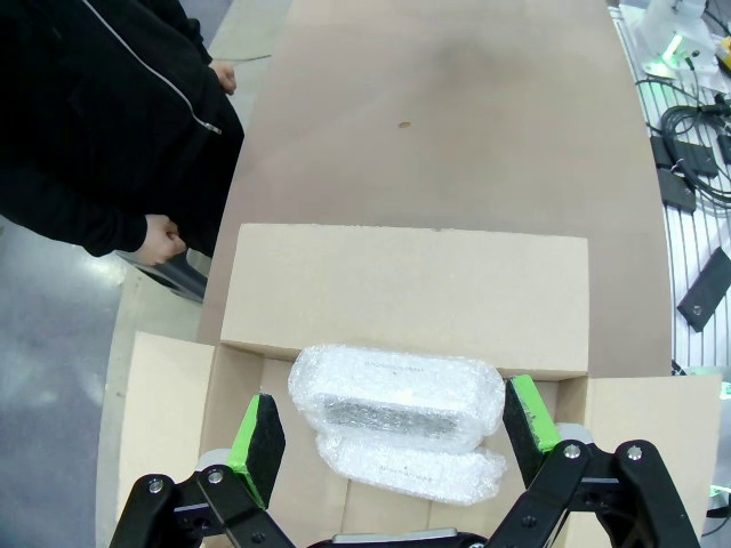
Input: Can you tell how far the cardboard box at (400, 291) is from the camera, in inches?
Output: 14.2 inches.
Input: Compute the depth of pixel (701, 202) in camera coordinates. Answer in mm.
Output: 553 millimeters.
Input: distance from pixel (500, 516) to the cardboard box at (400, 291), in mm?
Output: 275 millimeters.
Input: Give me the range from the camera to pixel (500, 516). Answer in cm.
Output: 38.3 centimeters.
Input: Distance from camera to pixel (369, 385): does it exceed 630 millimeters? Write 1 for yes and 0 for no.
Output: 0
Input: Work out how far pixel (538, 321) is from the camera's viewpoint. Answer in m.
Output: 0.332 meters.
